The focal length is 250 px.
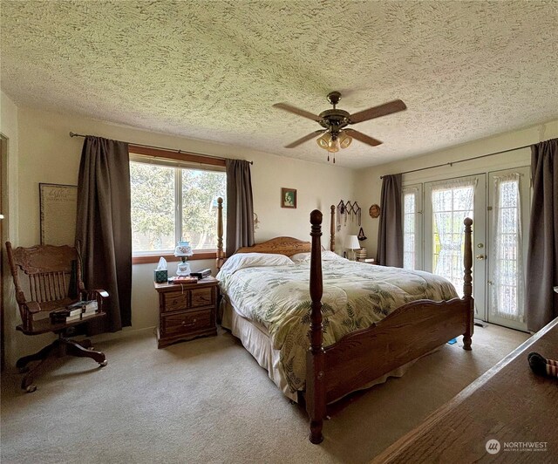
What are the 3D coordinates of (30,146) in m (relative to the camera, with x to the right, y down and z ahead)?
(-2.57, -0.88, 2.61)

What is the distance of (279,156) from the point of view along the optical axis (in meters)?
4.28

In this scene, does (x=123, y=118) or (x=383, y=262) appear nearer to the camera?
(x=123, y=118)

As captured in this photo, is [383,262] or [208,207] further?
[383,262]

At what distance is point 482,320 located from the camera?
139 inches

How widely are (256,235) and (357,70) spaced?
8.75 ft

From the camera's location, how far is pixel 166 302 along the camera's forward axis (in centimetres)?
279

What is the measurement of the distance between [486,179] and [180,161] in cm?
421

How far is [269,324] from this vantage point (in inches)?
76.7

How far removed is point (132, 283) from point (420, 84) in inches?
144

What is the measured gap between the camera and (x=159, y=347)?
2.75 metres

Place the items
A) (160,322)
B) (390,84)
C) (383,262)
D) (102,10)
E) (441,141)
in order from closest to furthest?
1. (102,10)
2. (390,84)
3. (160,322)
4. (441,141)
5. (383,262)

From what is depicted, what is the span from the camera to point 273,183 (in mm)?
4219

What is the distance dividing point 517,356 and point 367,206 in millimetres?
4595

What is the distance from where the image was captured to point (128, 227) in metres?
3.02

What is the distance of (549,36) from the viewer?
159 centimetres

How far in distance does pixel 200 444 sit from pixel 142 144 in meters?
3.15

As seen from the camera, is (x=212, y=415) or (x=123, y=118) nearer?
(x=212, y=415)

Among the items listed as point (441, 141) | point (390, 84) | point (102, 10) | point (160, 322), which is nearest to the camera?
point (102, 10)

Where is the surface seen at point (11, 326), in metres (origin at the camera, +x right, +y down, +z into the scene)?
(-2.55, 0.90, 2.41)

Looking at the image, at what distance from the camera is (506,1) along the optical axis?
1.36m

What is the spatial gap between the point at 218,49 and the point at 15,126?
2331 mm

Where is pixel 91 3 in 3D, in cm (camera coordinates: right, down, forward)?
(-102, -125, 138)
